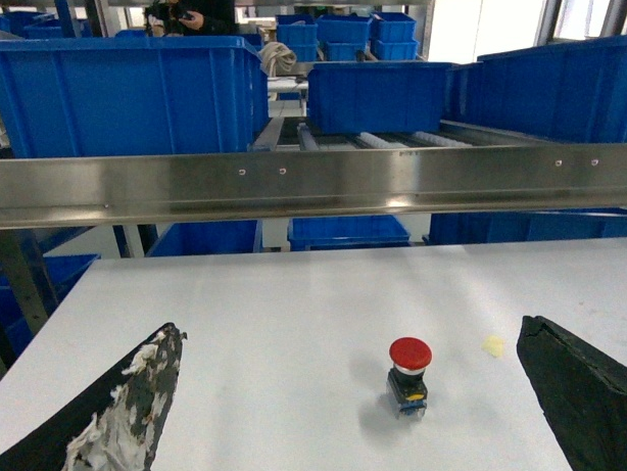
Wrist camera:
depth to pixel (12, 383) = 44.0 cm
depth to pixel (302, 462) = 35.3 cm
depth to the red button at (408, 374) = 36.0 cm
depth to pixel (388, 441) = 36.8 cm
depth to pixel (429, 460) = 35.2 cm
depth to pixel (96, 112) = 55.0 cm
